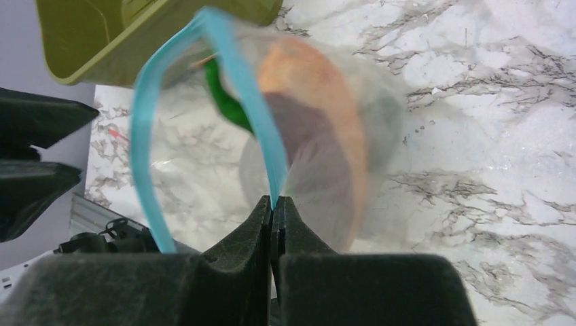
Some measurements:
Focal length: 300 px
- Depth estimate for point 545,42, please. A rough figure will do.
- Roughly 29 centimeters.
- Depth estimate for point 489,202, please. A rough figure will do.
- Roughly 32 centimeters.
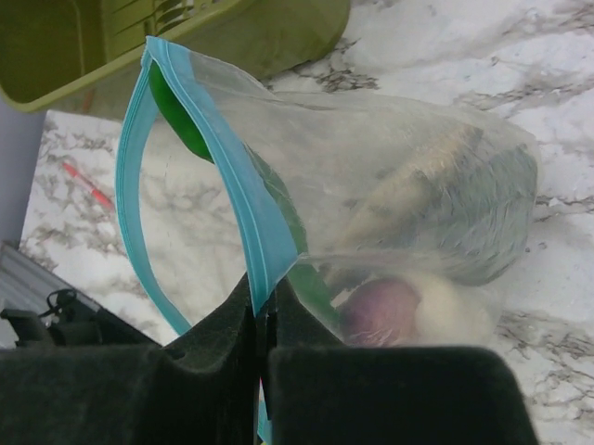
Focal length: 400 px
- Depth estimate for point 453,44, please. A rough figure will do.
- Roughly 37 centimeters.
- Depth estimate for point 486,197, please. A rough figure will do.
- Roughly 33 centimeters.
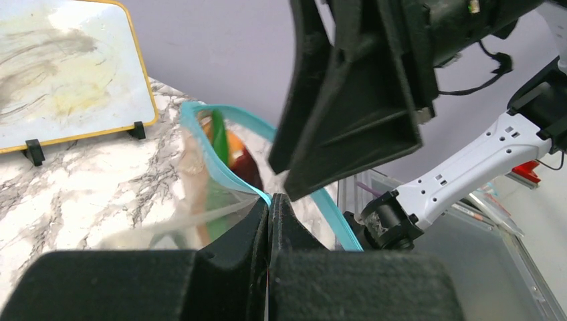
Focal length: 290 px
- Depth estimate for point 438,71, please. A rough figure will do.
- Roughly 60 centimeters.
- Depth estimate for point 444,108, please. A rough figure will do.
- Roughly 65 centimeters.
